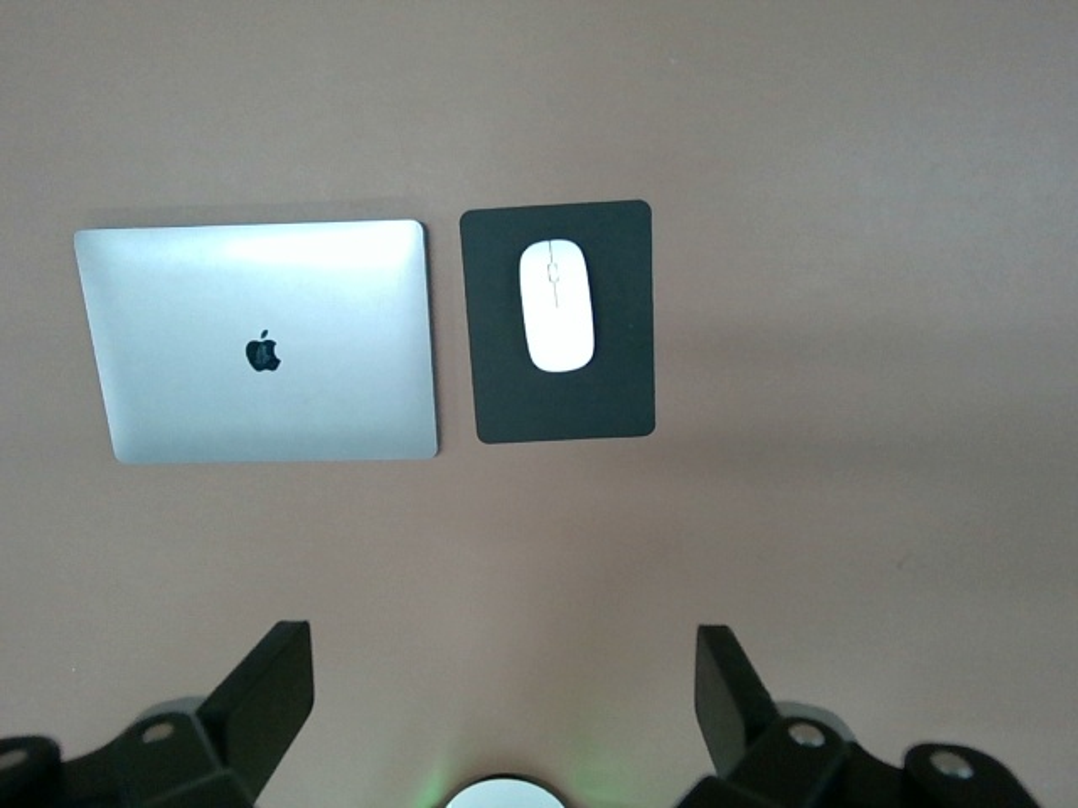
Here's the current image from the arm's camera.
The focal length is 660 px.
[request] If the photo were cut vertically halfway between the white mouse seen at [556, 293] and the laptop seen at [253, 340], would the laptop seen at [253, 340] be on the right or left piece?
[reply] left
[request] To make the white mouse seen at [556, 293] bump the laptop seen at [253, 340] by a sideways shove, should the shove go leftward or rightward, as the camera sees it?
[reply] leftward
